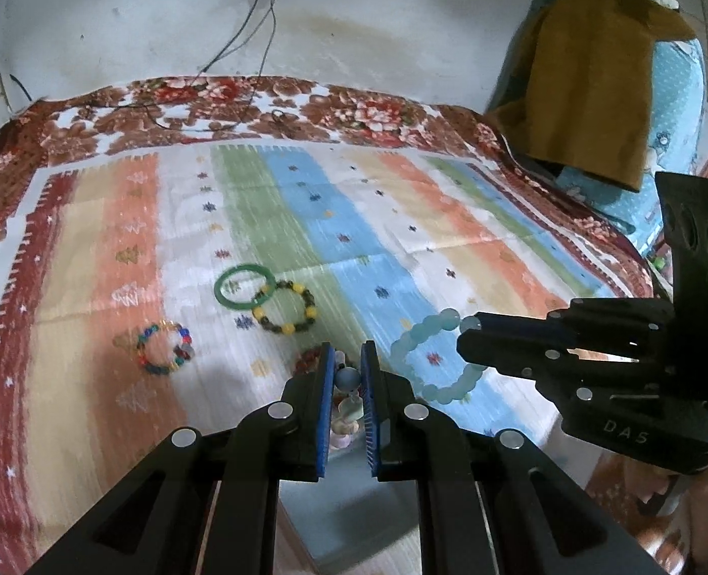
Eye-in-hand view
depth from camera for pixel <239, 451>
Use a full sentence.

The z-distance from the camera to pixel <239, 451> is 2.5 inches.

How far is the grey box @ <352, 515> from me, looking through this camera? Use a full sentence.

The depth at the grey box @ <352, 515> is 8.4 inches.

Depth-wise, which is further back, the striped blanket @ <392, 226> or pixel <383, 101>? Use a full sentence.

Out of the striped blanket @ <392, 226> and pixel <383, 101>, the one further from the camera is pixel <383, 101>.

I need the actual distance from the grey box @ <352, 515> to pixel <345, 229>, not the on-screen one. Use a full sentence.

The actual distance between the grey box @ <352, 515> and pixel <345, 229> is close to 16.1 inches.

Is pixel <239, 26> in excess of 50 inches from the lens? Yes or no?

no

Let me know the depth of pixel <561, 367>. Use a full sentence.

Seen from the camera, pixel <561, 367> lies at a depth of 4.1 inches.

